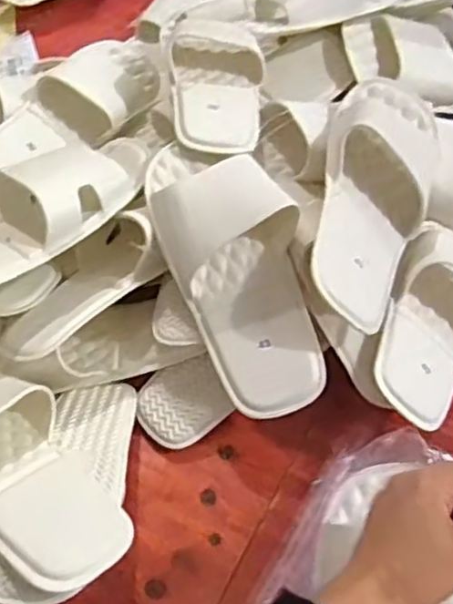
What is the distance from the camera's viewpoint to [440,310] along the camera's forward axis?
660mm

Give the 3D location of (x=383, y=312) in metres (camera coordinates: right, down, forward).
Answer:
(0.131, 0.011, 0.607)

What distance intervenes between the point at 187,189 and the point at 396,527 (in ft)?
1.132

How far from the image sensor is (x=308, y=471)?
616 mm

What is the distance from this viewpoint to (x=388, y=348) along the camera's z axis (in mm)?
600

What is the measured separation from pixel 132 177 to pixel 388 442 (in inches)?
13.15

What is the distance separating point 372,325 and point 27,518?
0.315 metres

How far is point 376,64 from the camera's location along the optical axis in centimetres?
81.6

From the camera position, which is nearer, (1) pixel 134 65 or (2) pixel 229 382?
(2) pixel 229 382

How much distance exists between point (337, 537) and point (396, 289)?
23.0 centimetres

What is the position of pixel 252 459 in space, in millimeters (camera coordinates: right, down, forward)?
(22, 144, 633)

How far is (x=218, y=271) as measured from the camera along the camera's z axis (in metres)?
0.625

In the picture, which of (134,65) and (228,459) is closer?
(228,459)

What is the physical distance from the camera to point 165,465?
24.84 inches

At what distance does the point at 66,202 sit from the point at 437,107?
0.450 meters

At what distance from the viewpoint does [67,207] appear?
2.036ft

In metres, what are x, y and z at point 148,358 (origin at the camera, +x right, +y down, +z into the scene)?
(-0.074, 0.054, 0.655)

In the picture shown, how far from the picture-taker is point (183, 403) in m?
0.640

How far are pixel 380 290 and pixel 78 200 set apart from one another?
0.275 meters

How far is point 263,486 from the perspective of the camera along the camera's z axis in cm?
61.7
